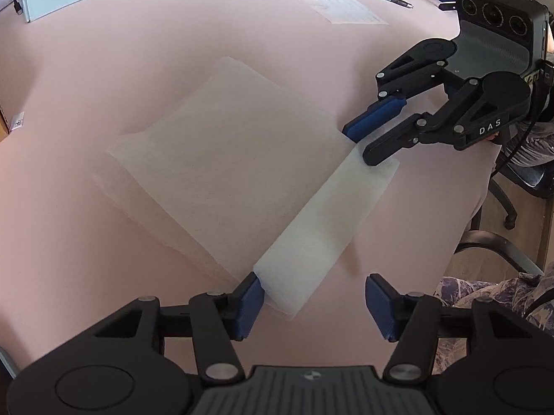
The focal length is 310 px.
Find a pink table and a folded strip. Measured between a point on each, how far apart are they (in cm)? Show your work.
Pink table: pixel (82, 59), depth ≈ 21.7 cm
Folded strip: pixel (333, 218), depth ≈ 20.8 cm
Offset across the image ≈ 28.0 cm
Depth offset = 21.7 - 20.8 = 0.9 cm
Total distance = √(offset across the image² + depth offset²) = √(28.0² + 0.9²) = 28.0 cm
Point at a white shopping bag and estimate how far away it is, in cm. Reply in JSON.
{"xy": [228, 151], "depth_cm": 21.0}
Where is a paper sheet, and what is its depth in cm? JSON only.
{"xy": [341, 9], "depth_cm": 40.1}
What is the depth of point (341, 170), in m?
0.23
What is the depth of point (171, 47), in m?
0.26
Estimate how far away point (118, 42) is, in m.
0.24
